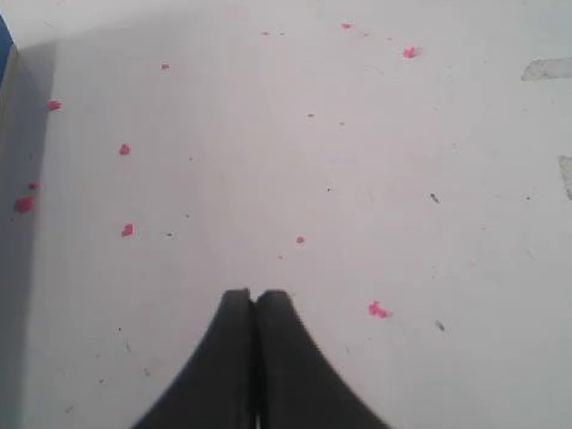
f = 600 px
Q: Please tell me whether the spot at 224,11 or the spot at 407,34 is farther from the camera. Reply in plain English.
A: I'd go with the spot at 224,11.
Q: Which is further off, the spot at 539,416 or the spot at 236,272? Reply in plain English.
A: Probably the spot at 236,272.
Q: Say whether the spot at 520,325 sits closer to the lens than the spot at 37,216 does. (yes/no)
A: yes
